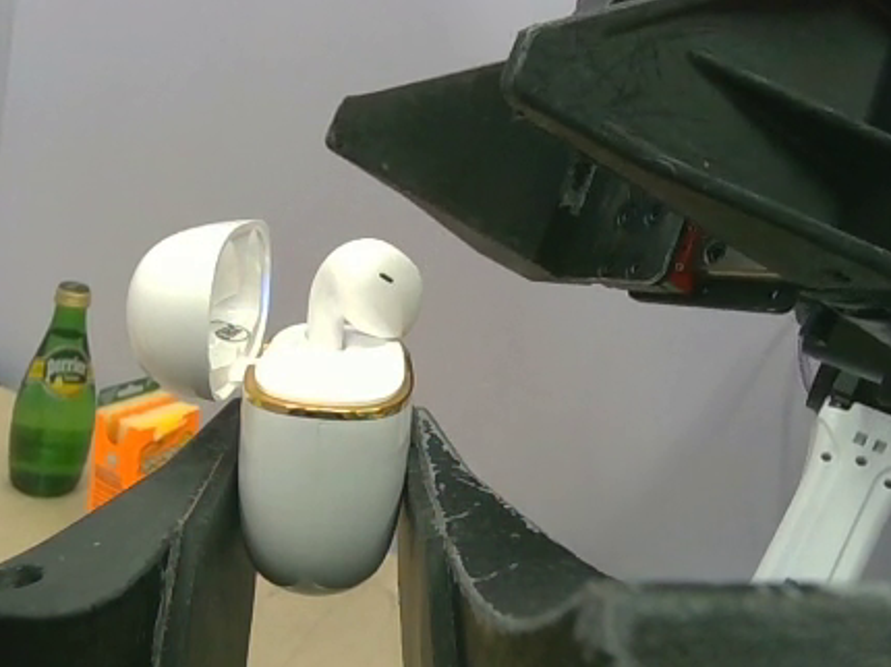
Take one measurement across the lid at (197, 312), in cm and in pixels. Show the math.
Physical size ≈ 2.6 cm
Opposite edges: (197, 228), (197, 396)
Size in the image = 396 − 228 = 168 px
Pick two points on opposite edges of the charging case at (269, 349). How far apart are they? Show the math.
Physical size ≈ 5.7 cm
Opposite edges: (200, 228), (386, 554)
Size in the image = √((386 − 200)² + (554 − 228)²) = 375 px
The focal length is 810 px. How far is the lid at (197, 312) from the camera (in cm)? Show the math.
Depth = focal length × physical size ÷ size in the image = 810 × 2.6 ÷ 168 = 12.5 cm
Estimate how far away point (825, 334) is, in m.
0.301
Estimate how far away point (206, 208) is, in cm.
80.2
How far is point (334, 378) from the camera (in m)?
0.111
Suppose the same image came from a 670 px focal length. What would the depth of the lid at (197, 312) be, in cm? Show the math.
Depth = focal length × physical size ÷ size in the image = 670 × 2.6 ÷ 168 = 10.4 cm
